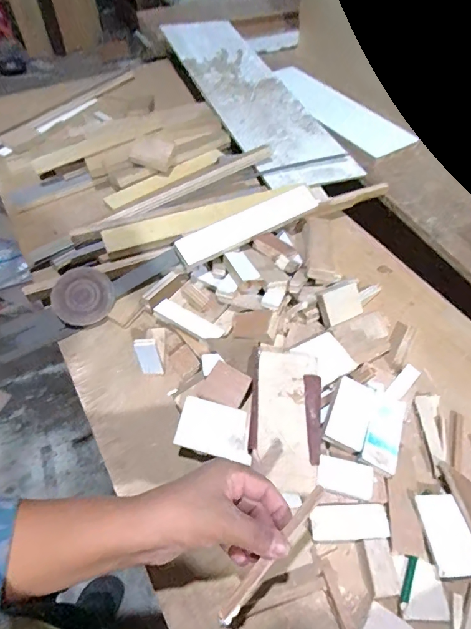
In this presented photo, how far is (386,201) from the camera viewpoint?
0.733 metres

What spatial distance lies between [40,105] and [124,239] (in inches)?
19.60

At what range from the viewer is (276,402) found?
0.460 meters

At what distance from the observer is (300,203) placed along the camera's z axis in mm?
653

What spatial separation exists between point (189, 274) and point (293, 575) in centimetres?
40.6

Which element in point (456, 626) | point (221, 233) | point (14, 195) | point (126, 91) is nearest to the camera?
point (456, 626)

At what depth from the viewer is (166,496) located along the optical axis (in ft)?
1.028

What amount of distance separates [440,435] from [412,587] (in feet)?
0.558

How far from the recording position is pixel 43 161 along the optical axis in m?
0.752

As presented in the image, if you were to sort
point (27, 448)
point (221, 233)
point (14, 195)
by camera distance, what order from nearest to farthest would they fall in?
point (221, 233) → point (14, 195) → point (27, 448)

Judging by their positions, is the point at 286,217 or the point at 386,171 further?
the point at 386,171

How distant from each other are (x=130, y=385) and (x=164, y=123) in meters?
0.537

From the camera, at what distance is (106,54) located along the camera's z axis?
227.7 cm

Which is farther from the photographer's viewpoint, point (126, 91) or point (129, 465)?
point (126, 91)

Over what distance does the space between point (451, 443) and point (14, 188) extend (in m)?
0.816

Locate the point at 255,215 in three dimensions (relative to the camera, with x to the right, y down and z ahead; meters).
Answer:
(0.031, -0.151, 0.624)

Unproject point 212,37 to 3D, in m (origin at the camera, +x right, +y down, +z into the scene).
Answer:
(-0.057, -0.696, 1.024)

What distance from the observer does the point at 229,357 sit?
0.526 meters

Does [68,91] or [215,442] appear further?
[68,91]

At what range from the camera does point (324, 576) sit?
1.309ft

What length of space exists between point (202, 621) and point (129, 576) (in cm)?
84.3

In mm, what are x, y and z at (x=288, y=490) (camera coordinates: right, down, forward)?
(55, 181, 422)

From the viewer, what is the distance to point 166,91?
0.967 metres
